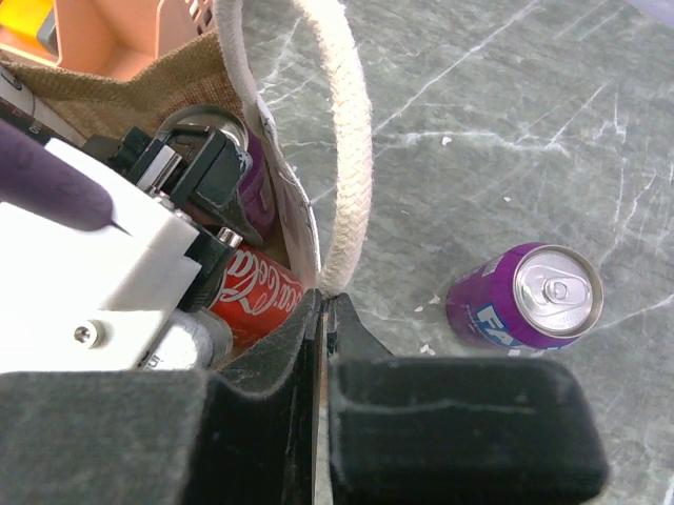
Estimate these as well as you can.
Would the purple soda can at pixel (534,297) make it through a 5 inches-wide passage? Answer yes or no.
yes
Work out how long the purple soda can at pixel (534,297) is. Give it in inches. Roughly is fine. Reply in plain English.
I'd guess 4 inches.
